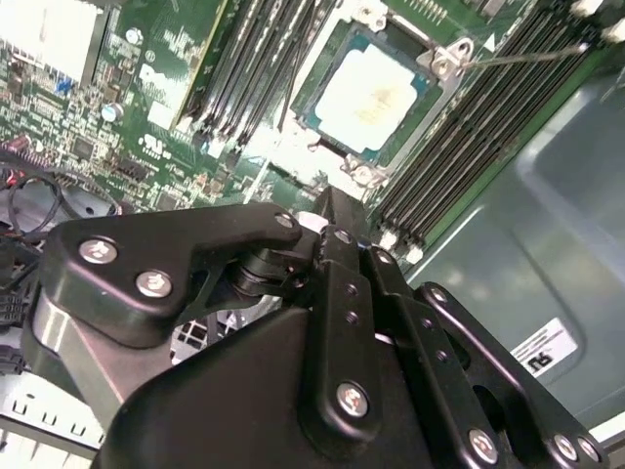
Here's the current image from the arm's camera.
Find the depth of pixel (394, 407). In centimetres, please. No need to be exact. 8
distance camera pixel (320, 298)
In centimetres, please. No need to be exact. 9
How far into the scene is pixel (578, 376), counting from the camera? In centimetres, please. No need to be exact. 13
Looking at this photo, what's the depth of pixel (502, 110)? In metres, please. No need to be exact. 0.21
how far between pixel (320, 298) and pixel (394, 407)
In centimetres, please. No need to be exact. 3
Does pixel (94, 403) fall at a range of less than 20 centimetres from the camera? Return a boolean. true
